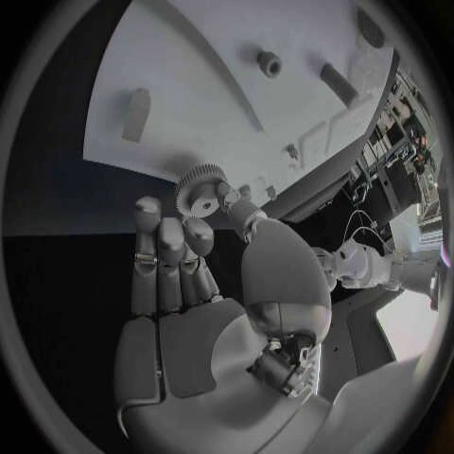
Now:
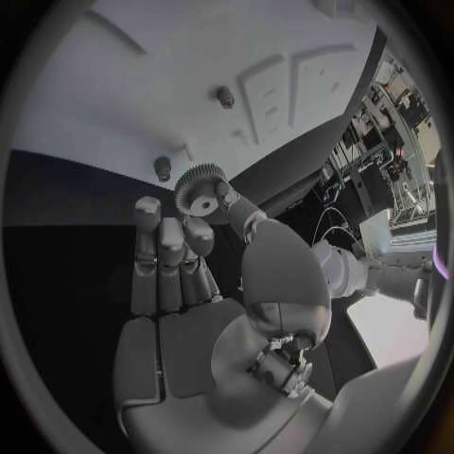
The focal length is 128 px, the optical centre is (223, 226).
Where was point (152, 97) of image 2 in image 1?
[254, 149]
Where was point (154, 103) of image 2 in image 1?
[254, 152]
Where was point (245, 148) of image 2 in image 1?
[294, 171]
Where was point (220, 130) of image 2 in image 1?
[283, 163]
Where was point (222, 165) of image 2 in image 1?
[277, 183]
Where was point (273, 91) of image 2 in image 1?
[318, 138]
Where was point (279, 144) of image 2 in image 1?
[316, 164]
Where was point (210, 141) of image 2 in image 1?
[275, 170]
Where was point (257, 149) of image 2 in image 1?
[301, 170]
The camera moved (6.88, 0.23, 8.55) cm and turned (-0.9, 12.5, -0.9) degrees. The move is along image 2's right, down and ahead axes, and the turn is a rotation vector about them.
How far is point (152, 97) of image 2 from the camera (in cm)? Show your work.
In image 1: (254, 149)
Lens distortion: too large to triangulate
Depth by eye ≈ 7.7 cm
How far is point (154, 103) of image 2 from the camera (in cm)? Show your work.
In image 1: (254, 152)
Lens distortion: too large to triangulate
Depth by eye ≈ 8.2 cm
